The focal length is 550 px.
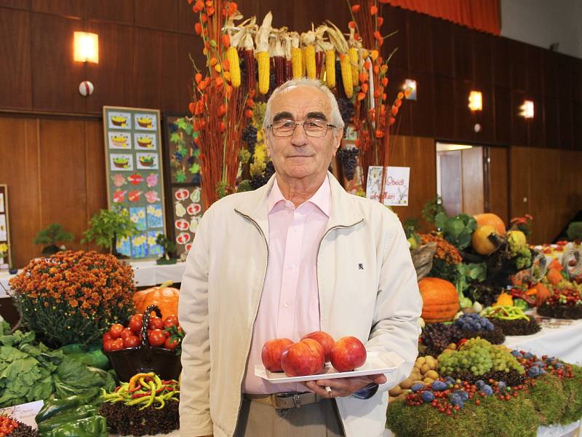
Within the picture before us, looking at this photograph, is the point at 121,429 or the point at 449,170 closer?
the point at 121,429

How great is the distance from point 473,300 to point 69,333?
2445 mm

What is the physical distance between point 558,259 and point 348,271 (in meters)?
3.66

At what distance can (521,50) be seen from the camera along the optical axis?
38.6 ft

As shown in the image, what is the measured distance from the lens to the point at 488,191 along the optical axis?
11.4 meters

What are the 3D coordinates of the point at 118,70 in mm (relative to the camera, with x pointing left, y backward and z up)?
(2154, -6887, 1854)

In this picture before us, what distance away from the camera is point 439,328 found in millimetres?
2729

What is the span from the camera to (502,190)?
1162 centimetres

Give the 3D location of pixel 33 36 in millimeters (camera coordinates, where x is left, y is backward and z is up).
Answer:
(2967, -6328, 2097)

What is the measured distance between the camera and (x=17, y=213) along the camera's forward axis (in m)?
6.33

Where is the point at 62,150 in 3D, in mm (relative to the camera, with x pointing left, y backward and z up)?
(2737, -6602, 816)

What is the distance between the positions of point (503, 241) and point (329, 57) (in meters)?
1.64

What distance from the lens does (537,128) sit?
40.0 ft

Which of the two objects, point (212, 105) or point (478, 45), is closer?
point (212, 105)

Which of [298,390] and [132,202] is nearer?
[298,390]

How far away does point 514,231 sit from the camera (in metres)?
3.63

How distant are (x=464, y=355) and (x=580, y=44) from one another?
1350 cm

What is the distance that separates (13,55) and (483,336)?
5.89 metres

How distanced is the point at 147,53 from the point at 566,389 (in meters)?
6.34

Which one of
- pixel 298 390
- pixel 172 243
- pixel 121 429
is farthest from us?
pixel 172 243

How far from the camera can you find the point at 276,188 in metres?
1.60

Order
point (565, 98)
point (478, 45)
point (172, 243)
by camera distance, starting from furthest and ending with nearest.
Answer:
point (565, 98), point (478, 45), point (172, 243)

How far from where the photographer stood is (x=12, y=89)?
621 centimetres
